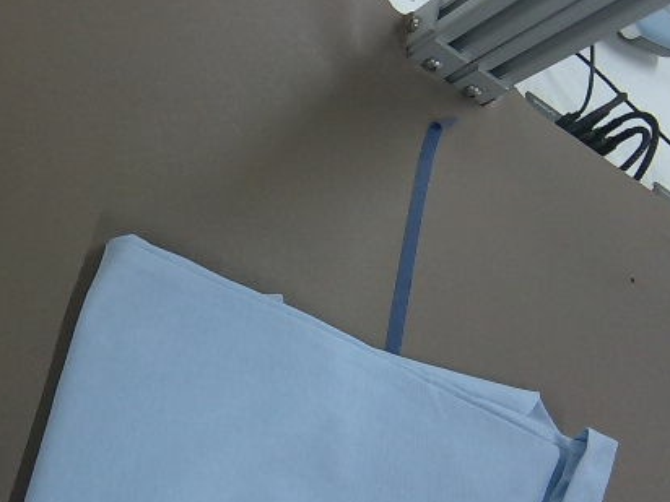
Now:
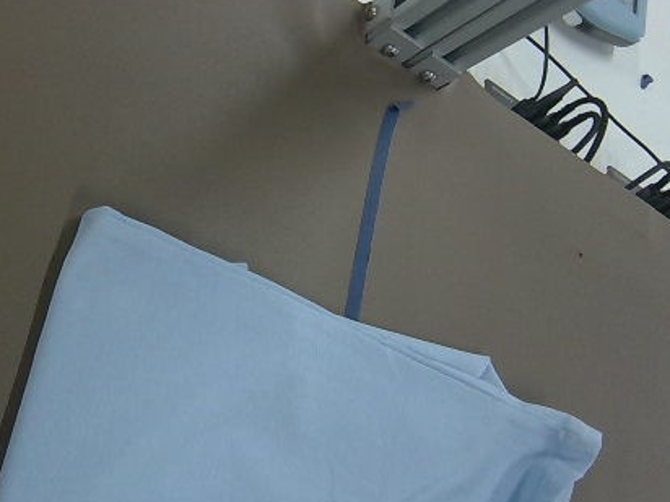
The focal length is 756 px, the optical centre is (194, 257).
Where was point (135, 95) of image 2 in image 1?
[164, 113]
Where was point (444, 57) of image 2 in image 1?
[491, 72]
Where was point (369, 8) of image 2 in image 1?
[411, 20]
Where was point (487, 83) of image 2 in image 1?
[528, 96]
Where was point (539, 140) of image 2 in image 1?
[587, 158]
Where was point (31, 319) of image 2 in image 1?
[51, 357]
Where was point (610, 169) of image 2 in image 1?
[656, 186]
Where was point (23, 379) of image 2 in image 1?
[42, 423]
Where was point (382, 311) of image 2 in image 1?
[426, 342]
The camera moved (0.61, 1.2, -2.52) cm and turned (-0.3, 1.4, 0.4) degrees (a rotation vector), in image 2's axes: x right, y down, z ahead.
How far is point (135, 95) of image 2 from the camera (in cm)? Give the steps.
In image 1: (164, 113)
Lens distortion: small
Corrected for the turn = (164, 113) rotated by (0.3, -1.4, -0.4) degrees = (144, 109)
Disparity in y = 109 - 95 = 14 px
Pixels from centre = 109 - 257 = -148 px
Depth = (focal length * move down - pixels from centre * move ahead) / disparity = (756 * 1.2 - (-148) * (-2.52)) / 14 = (907.2 - 372.96) / 14 = 534.24 / 14 = 38.2 cm
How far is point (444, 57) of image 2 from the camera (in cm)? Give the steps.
In image 1: (491, 72)
Lens distortion: small
Corrected for the turn = (491, 72) rotated by (0.3, -1.4, -0.4) degrees = (469, 68)
Disparity in x = 469 - 444 = 25 px
Pixels from centre = 469 - 194 = 275 px
Depth = (focal length * move right - pixels from centre * move ahead) / disparity = (756 * 0.61 - 275 * (-2.52)) / 25 = (461.16 - (-693)) / 25 = 1154.16 / 25 = 46.2 cm
